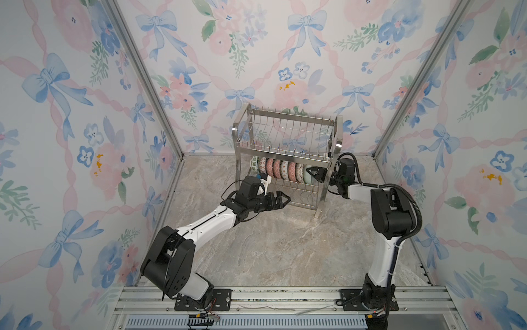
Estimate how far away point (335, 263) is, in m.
0.843
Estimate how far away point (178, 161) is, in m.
1.261
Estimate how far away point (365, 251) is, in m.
0.871
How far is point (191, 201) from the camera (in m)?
1.028
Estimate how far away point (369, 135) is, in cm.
116.8
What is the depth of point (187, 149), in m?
1.247
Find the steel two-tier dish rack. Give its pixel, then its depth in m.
(297, 151), 1.270 m
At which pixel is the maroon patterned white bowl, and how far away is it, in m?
(299, 166), 1.006 m
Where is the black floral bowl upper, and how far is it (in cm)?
(292, 173), 99.9 cm
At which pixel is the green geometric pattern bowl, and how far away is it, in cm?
(284, 164), 101.7 cm
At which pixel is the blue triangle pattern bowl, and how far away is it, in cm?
(262, 161), 102.7 cm
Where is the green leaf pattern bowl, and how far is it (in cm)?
(254, 171), 104.2 cm
